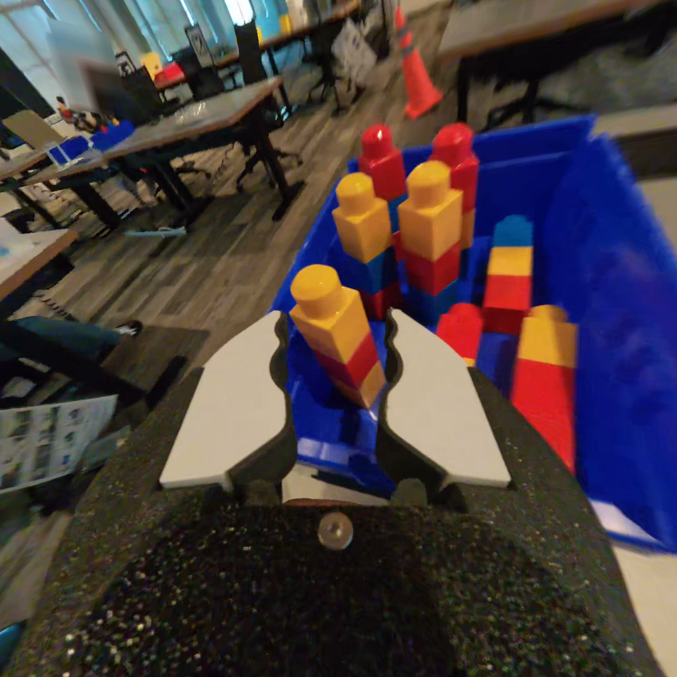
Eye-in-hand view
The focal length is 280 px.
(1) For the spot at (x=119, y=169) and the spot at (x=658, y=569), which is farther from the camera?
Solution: The spot at (x=119, y=169)
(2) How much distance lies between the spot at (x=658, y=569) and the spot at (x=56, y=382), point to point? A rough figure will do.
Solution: 243 cm
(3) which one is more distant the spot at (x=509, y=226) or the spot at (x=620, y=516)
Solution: The spot at (x=509, y=226)
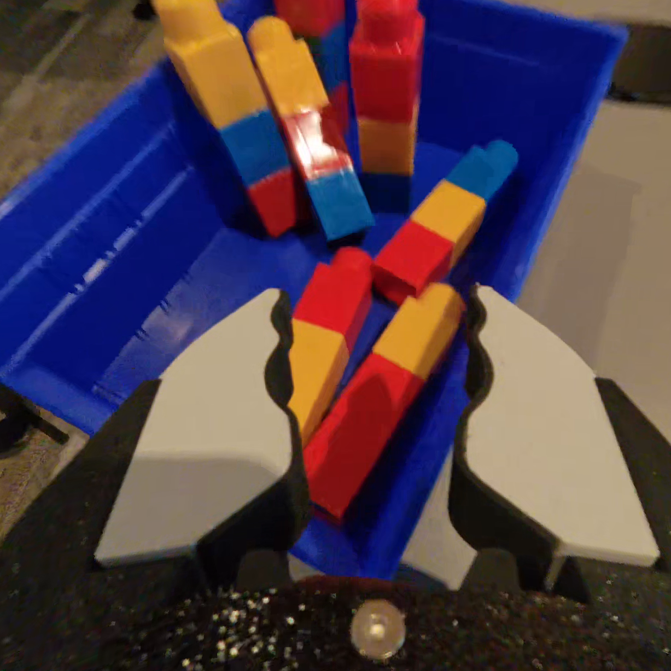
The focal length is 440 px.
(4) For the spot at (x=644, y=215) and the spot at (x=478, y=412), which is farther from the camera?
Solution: The spot at (x=644, y=215)
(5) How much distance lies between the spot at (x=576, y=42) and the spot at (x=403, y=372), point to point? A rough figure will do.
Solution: 21 cm
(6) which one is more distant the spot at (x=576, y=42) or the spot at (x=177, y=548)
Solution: The spot at (x=576, y=42)
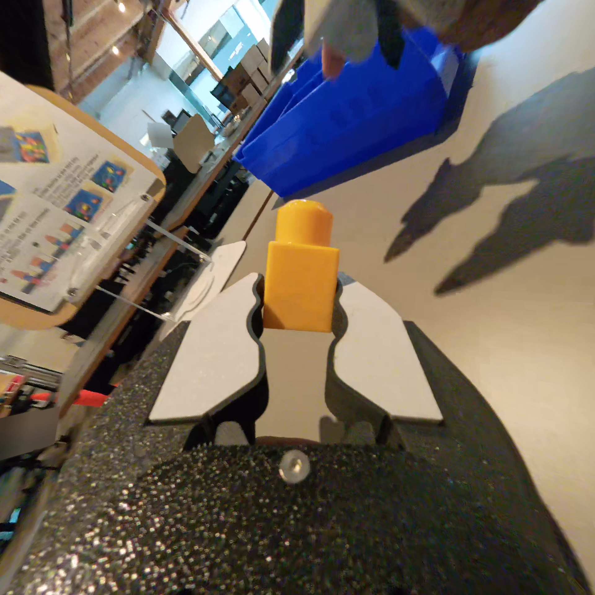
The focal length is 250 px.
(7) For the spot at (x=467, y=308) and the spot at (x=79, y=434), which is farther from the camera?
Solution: The spot at (x=79, y=434)
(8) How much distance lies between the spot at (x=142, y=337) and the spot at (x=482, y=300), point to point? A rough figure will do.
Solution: 231 cm
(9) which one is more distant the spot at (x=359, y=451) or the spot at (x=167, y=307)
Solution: The spot at (x=167, y=307)
